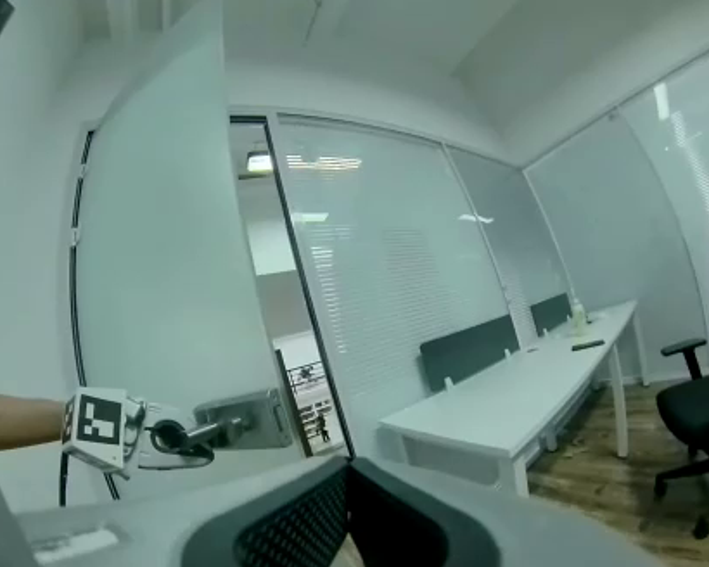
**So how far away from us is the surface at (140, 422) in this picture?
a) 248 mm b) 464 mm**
a

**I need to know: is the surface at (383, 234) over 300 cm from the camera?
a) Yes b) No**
b

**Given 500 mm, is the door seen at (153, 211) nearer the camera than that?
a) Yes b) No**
b

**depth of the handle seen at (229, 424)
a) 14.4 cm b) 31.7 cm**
b

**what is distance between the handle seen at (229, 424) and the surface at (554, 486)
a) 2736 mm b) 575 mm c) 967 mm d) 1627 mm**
d

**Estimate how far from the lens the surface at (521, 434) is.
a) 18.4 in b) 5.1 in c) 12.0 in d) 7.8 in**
a

